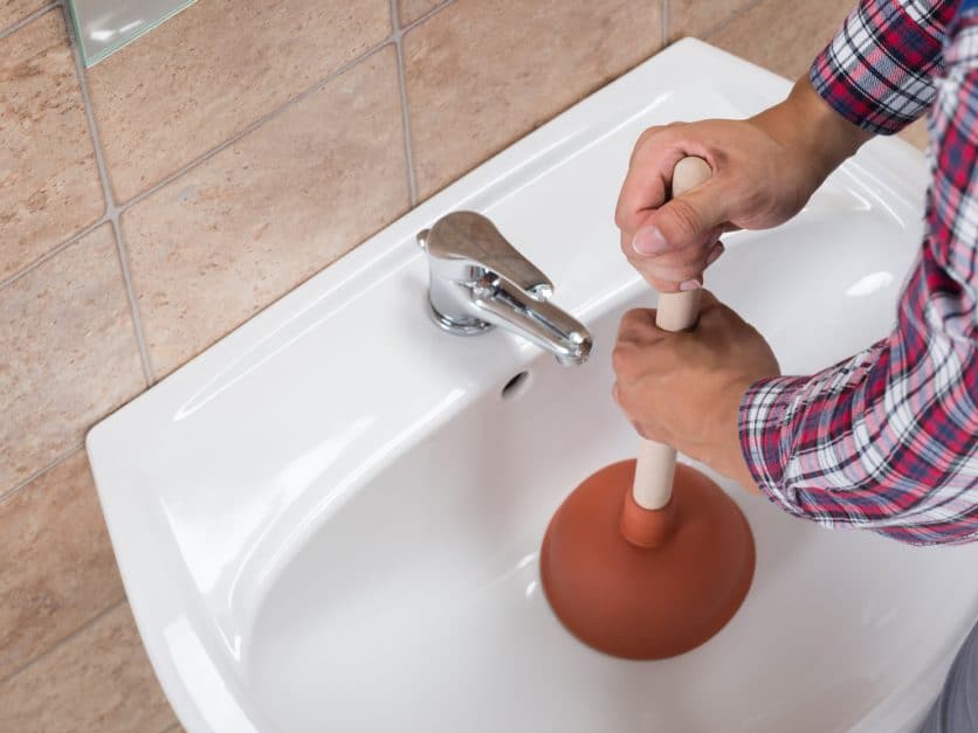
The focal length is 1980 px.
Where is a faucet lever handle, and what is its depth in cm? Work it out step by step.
Location: (484, 251)
Edges: (435, 223), (552, 289)
Apparent size = sqrt((552 - 435)^2 + (289 - 223)^2) = 134 px
Actual size ≈ 8.8 cm
Distance from the camera = focal length * actual size / apparent size = 1980 * 8.8 / 134 = 130.0 cm
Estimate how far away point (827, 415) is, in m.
1.095
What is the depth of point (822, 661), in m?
1.407
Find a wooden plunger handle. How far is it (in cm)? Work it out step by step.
Location: (670, 320)
Edges: (649, 507), (693, 156)
Apparent size = sqrt((693 - 649)^2 + (507 - 156)^2) = 354 px
Actual size ≈ 23.9 cm
Distance from the camera = focal length * actual size / apparent size = 1980 * 23.9 / 354 = 133.7 cm
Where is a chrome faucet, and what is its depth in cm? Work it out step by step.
Location: (495, 288)
Edges: (420, 232), (586, 358)
Apparent size = sqrt((586 - 420)^2 + (358 - 232)^2) = 208 px
Actual size ≈ 13.9 cm
Distance from the camera = focal length * actual size / apparent size = 1980 * 13.9 / 208 = 132.3 cm
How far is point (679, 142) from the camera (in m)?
1.221
